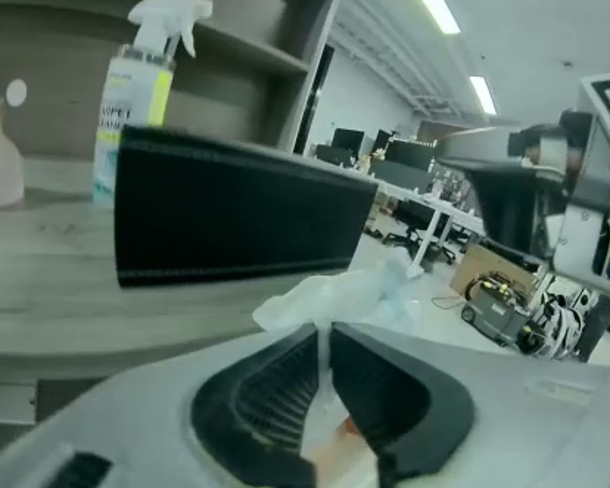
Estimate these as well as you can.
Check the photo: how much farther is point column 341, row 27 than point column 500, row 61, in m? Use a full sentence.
Measured from the camera, point column 341, row 27 sits behind point column 500, row 61 by 0.67 m.

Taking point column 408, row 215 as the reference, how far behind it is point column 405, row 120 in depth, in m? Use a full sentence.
The distance from the camera to point column 405, row 120 exceeds that to point column 408, row 215 by 1.66 m.

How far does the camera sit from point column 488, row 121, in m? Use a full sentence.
From the viewpoint of this photo, point column 488, row 121 is 3.25 m away.

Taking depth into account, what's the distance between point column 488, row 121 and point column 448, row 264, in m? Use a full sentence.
Point column 448, row 264 lies at a distance from point column 488, row 121 of about 3.34 m.

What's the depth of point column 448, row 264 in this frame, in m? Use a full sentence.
From the lens, point column 448, row 264 is about 2.59 m away.

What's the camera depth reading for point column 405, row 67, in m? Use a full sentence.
Along the camera's viewing axis, point column 405, row 67 is 2.78 m out.

